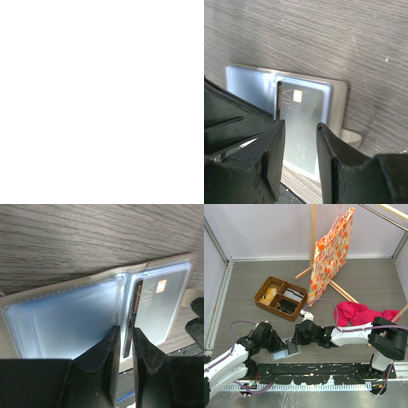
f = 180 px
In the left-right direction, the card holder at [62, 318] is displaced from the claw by 0.036 m left.
